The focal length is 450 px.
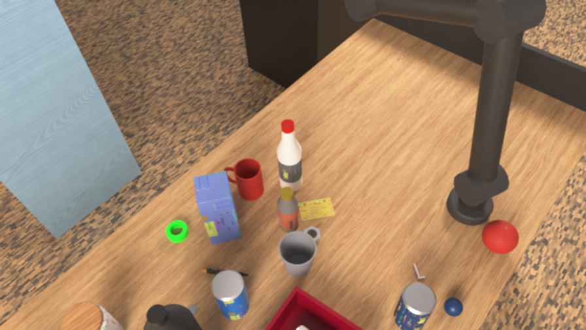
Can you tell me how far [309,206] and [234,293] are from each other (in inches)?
13.28

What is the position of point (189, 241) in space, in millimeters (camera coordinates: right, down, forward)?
(-255, 187, 1099)

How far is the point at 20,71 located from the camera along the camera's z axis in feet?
5.018

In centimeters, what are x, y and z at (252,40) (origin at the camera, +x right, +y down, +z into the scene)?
(-22.7, -70.1, 252.6)

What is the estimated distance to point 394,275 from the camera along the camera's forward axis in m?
1.028

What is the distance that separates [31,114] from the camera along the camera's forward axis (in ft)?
5.385

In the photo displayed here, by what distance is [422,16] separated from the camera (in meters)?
0.871

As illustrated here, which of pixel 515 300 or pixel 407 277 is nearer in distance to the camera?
pixel 407 277

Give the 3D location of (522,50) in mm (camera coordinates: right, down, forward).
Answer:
(680, -339, 1326)

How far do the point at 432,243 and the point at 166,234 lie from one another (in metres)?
0.646

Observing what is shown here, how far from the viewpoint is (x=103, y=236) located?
205.8 centimetres

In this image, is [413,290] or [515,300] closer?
[413,290]

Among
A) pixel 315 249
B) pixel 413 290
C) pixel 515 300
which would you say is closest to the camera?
pixel 413 290

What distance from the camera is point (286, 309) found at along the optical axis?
929mm

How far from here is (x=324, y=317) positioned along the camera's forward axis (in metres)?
0.951

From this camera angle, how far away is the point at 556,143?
124.8 centimetres

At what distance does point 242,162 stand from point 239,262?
9.80 inches

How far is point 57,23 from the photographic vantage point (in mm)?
1542

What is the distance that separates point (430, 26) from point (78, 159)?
4.943 ft

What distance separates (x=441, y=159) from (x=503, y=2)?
0.548m

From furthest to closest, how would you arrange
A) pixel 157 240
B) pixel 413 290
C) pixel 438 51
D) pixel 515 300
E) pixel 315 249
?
pixel 515 300, pixel 438 51, pixel 157 240, pixel 315 249, pixel 413 290

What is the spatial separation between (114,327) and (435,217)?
776 mm
